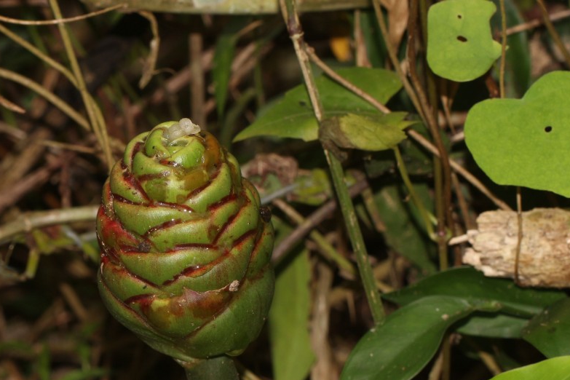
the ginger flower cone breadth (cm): 5.7
